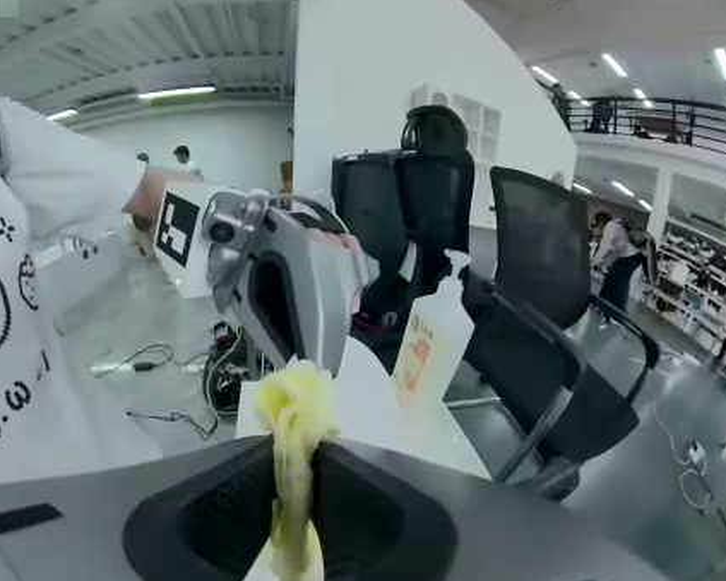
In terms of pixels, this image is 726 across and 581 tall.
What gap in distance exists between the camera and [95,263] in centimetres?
197.0

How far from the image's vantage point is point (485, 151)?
8.557 ft

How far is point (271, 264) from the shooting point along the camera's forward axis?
16.7 cm

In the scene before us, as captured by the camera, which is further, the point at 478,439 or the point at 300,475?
the point at 478,439

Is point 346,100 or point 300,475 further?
point 346,100

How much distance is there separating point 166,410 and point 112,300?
180.7cm

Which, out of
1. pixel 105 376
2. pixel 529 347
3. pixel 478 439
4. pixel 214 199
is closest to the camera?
pixel 214 199

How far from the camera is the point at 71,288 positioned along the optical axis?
161.0 centimetres

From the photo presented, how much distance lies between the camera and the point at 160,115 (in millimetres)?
2848

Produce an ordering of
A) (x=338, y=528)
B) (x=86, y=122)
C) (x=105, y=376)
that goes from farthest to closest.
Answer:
(x=86, y=122), (x=105, y=376), (x=338, y=528)

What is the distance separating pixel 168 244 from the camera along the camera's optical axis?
0.172 meters

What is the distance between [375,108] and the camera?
1970 mm

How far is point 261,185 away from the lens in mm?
3830

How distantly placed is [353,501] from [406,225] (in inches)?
46.34

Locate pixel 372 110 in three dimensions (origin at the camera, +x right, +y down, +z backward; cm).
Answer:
(13.7, -147.7, -194.8)

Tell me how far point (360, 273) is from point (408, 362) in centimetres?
32.4

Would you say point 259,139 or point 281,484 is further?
point 259,139

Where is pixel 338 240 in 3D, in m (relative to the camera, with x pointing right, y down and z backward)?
(-0.019, -0.039, -0.201)

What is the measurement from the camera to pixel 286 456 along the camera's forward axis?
8.7cm

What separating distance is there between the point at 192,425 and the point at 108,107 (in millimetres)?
5013

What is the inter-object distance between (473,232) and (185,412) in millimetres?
2788

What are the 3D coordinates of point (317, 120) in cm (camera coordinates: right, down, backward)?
(-26.5, -119.0, -162.5)

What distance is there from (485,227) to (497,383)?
90.12 inches
